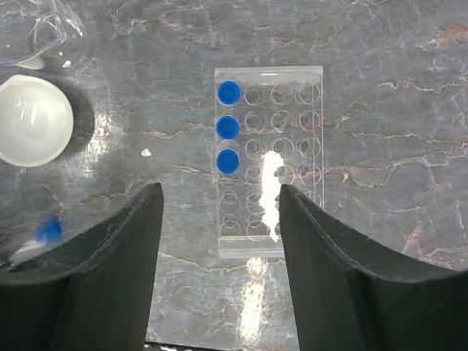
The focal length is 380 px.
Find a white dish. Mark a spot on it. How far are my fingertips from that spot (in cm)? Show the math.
Where the fingertips would meet: pixel (220, 193), depth ≈ 14.9 cm
White dish: pixel (28, 115), depth ≈ 28.0 cm
Ahead = object depth − fingertip depth = 28.0 − 14.9 = 13.1 cm
Right of the fingertips ≈ -14.4 cm
Down from the fingertips ≈ -3.9 cm
Total distance = √(ahead² + right² + down²) = √(13.1² + (-14.4)² + (-3.9)²) = 19.9 cm
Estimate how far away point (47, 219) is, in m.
0.296
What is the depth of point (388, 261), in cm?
7.5
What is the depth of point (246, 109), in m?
0.293
